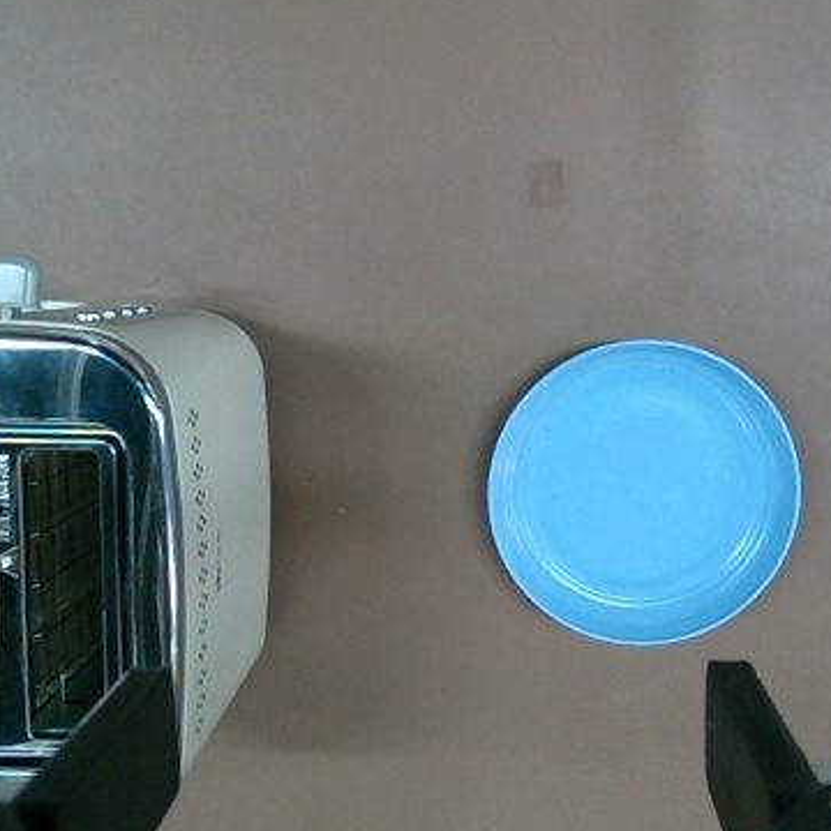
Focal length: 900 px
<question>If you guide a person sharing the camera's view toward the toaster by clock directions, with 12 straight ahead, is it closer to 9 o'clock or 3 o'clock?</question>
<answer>9 o'clock</answer>
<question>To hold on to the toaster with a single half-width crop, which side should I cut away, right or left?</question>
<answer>Right</answer>
